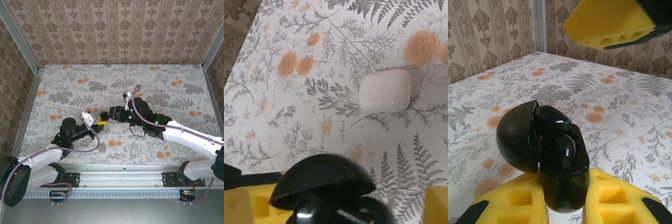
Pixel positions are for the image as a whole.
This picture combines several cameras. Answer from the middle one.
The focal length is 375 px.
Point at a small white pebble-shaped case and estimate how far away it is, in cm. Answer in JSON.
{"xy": [386, 91], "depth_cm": 37.8}
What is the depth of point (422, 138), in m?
0.351
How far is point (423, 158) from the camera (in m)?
0.342
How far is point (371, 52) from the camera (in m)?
0.437
